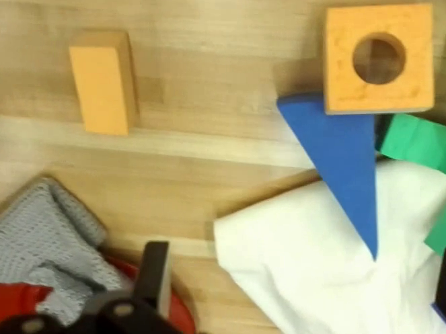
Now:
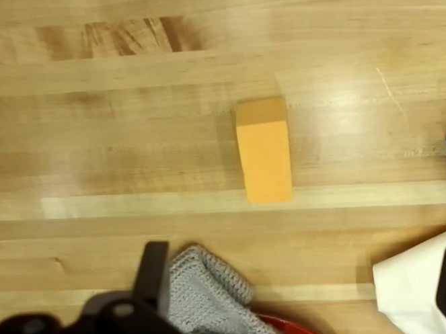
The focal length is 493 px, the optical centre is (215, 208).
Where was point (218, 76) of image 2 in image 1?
[64, 1]
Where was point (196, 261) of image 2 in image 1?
[43, 191]
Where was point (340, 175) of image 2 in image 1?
[184, 123]
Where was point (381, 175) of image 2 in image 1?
[222, 128]
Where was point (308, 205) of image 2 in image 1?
[156, 150]
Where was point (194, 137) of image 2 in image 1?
[43, 61]
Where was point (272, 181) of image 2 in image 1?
[105, 110]
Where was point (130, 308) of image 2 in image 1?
on the gripper
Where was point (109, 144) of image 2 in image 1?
out of view
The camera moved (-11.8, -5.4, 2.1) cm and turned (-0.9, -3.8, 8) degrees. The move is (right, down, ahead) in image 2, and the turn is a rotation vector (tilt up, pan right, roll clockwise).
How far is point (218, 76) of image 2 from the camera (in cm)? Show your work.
Same point in image 1: (64, 1)
Lens distortion: small
Without the rotation = (64, 1) rotated by (0.9, 3.8, -8) degrees = (71, 17)
Parallax in x = 71 − 218 = -147 px
Pixels from centre = 71 − 215 = -144 px
Depth = (focal length × move right − pixels from centre × move ahead) / parallax = (493 × (-11.8) − (-144) × 2.1) / (-147) = (-5817.4 − (-302.4)) / (-147) = -5515 / (-147) = 37.5 cm
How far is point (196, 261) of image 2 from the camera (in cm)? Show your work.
Same point in image 1: (43, 191)
Lens distortion: small
Without the rotation = (43, 191) rotated by (0.9, 3.8, -8) degrees = (78, 205)
Parallax in x = 78 − 196 = -118 px
Pixels from centre = 78 − 215 = -137 px
Depth = (focal length × move right − pixels from centre × move ahead) / parallax = (493 × (-11.8) − (-137) × 2.1) / (-118) = (-5817.4 − (-287.7)) / (-118) = -5529.7 / (-118) = 46.9 cm
